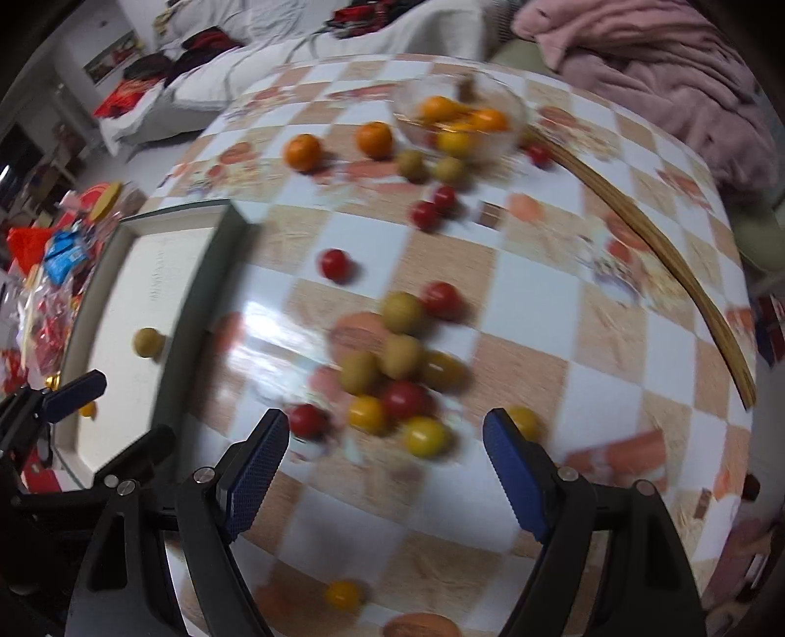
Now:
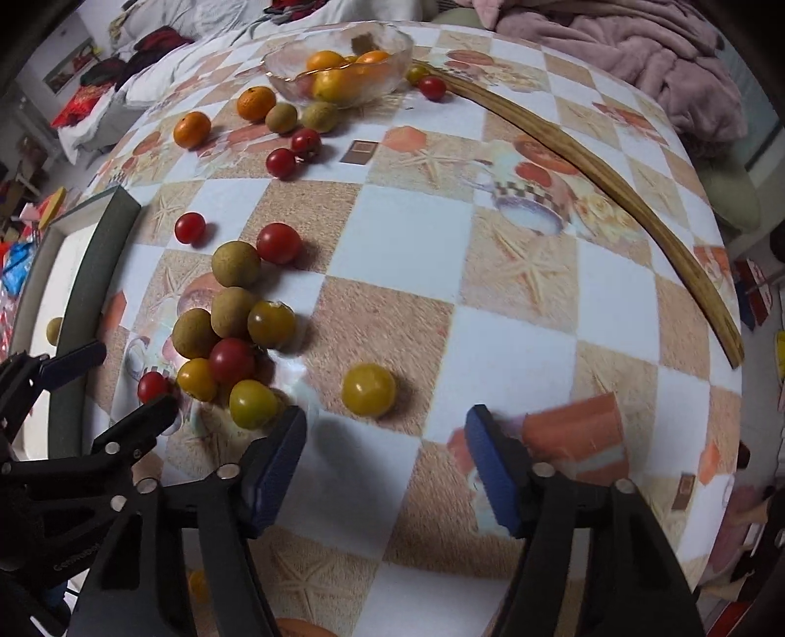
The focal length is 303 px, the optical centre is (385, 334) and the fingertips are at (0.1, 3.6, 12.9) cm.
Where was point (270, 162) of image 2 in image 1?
[417, 213]
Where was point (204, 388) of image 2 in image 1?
[377, 424]
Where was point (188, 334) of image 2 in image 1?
[360, 375]
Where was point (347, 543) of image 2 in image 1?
[481, 543]
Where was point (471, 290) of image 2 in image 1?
[579, 350]
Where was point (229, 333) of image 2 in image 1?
[406, 377]
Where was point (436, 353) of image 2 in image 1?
[559, 399]
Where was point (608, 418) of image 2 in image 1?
[657, 446]
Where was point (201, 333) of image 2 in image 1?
[371, 373]
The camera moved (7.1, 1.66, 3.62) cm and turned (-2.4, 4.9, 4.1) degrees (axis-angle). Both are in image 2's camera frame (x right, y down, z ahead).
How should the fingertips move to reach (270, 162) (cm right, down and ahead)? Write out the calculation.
In image 1: (417, 213)
Lens distortion: too large to triangulate
Estimated depth ≈ 15.9 cm
Right of the camera ≈ -7.3 cm
Down from the camera ≈ -10.9 cm
From the fingertips = (right, down, depth) - fingertips = (-7.3, -10.9, 15.9) - (0.1, 3.6, 12.9) = (-7.4, -14.5, 3.0) cm
Between the fingers? no
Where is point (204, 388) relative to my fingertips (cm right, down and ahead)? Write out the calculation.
In image 1: (377, 424)
Lens distortion: too large to triangulate
Estimated depth ≈ 12.3 cm
Right of the camera ≈ -8.5 cm
Down from the camera ≈ 2.6 cm
From the fingertips = (right, down, depth) - fingertips = (-8.5, 2.6, 12.3) - (0.1, 3.6, 12.9) = (-8.6, -1.0, -0.6) cm
Between the fingers? no
